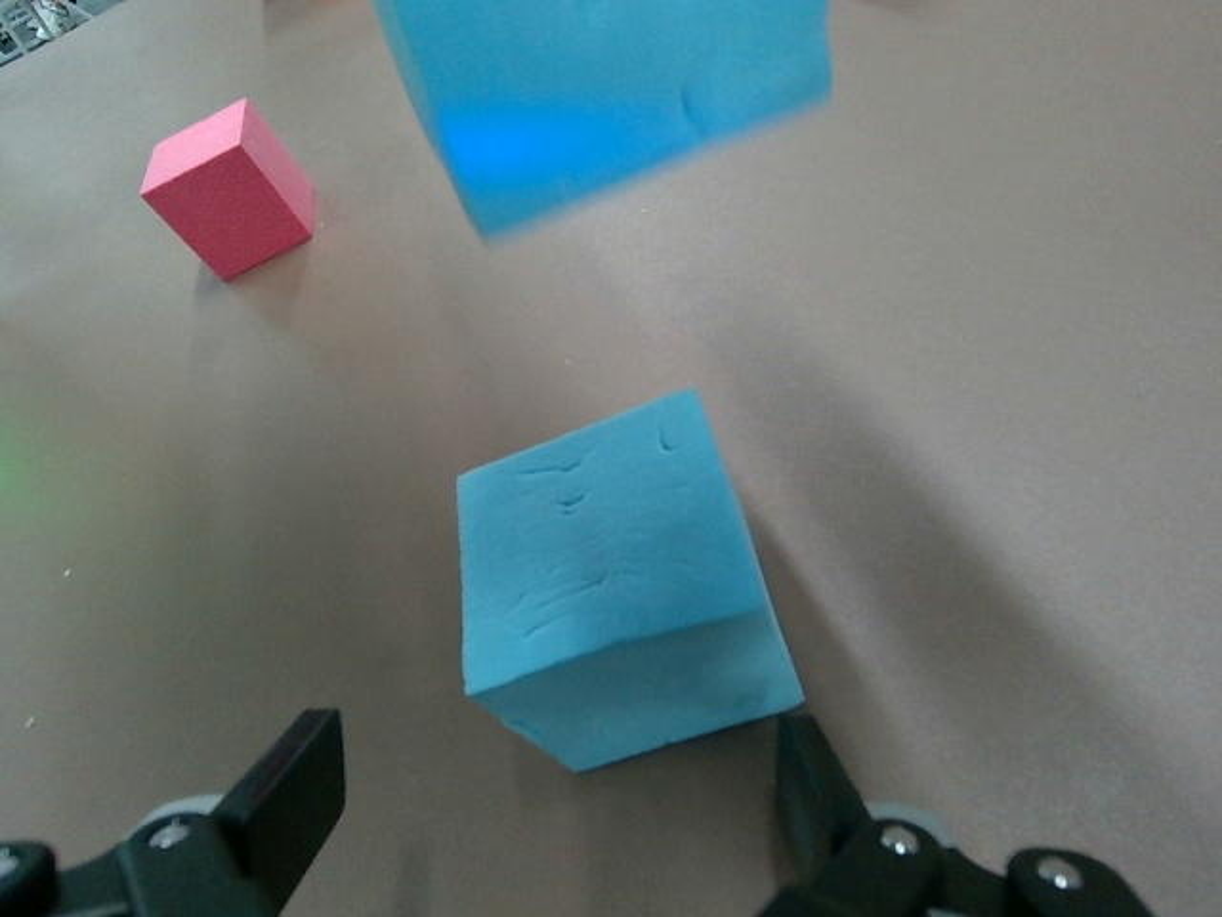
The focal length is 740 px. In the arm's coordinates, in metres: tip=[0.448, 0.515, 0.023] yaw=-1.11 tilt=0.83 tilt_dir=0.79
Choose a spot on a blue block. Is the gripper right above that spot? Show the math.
Blue block: at (621, 635)
Going straight down, the gripper lands at: (567, 730)
Error right in the picture ≈ 0.021 m
Error up in the picture ≈ 0.010 m
Picture right, in the arm's axes = (cos(yaw), sin(yaw)) = (cos(-1.11), sin(-1.11)) = (0.445, -0.896)
Picture up, in the arm's axes = (-sin(yaw), cos(yaw)) = (0.896, 0.445)
Move = error right * picture right + error up * picture up = 0.021 * (0.445, -0.896) + 0.010 * (0.896, 0.445) = (0.018, -0.014) m
Target = tip + move = (0.448, 0.515) + (0.018, -0.014) = (0.466, 0.501) m
Distance to move = sqrt(0.018^2 + (-0.014)^2) = 0.023 m
Lined up (within 0.02 m)? 0.023 >= 0.02, so no
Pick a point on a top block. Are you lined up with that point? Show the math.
Top block: at (226, 186)
Going straight down, the gripper lands at: (567, 730)
Error right in the picture ≈ -0.199 m
Error up in the picture ≈ 0.302 m
Picture right, in the arm's axes = (cos(yaw), sin(yaw)) = (cos(-1.11), sin(-1.11)) = (0.445, -0.896)
Picture up, in the arm's axes = (-sin(yaw), cos(yaw)) = (0.896, 0.445)
Move = error right * picture right + error up * picture up = -0.199 * (0.445, -0.896) + 0.302 * (0.896, 0.445) = (0.182, 0.313) m
Target = tip + move = (0.448, 0.515) + (0.182, 0.313) = (0.630, 0.828) m
Distance to move = sqrt(0.182^2 + 0.313^2) = 0.362 m
Lined up (within 0.02 m)? 0.362 >= 0.02, so no
